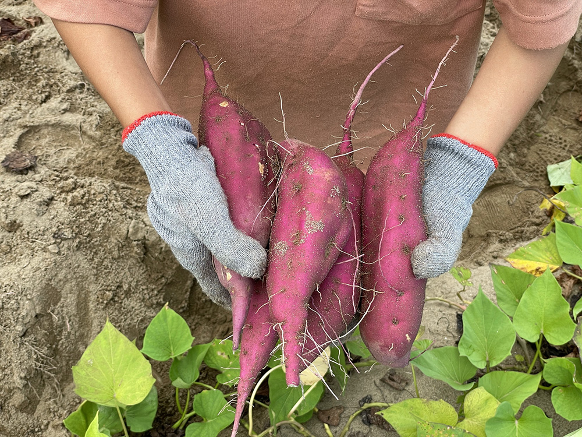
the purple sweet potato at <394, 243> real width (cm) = 6.1
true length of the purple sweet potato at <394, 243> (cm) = 32.9
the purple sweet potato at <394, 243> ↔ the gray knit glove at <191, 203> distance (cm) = 20.4
